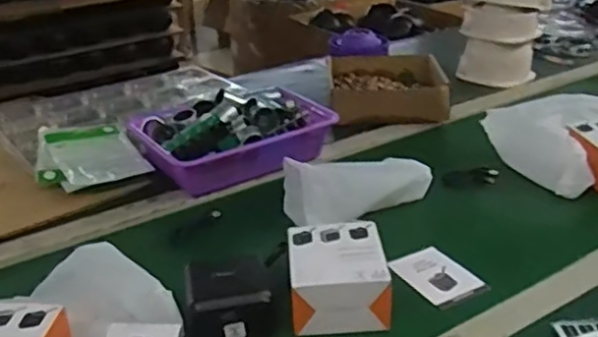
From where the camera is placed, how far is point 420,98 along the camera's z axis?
44.54 inches

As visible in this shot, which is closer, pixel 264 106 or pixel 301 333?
pixel 301 333

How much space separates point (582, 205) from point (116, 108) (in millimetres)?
822

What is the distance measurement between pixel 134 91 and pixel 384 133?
20.74 inches

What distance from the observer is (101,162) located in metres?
0.990

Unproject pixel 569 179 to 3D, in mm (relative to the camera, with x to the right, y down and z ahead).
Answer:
(371, 15, 898)

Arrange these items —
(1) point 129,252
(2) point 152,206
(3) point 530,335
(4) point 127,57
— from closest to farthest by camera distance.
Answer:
(3) point 530,335 → (1) point 129,252 → (2) point 152,206 → (4) point 127,57

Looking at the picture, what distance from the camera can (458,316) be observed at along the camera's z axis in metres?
0.697

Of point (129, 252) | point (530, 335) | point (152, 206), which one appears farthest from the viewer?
point (152, 206)

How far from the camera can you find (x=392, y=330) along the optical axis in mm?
686

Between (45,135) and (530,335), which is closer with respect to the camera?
(530,335)

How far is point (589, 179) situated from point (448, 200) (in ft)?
0.626

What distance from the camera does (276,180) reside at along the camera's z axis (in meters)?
0.955

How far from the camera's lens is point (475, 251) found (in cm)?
93.9

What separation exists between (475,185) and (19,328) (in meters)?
0.642

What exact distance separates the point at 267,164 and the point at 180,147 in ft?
0.428

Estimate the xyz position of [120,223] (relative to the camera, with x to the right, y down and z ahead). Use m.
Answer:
(-0.242, 0.075, 0.886)

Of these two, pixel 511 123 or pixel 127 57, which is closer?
pixel 511 123

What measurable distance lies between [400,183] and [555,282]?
0.757ft

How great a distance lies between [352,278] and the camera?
25.67 inches

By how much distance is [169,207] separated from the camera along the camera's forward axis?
91.6 cm

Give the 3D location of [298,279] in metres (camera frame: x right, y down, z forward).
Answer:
(0.000, 0.112, 0.658)

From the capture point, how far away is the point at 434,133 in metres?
1.126
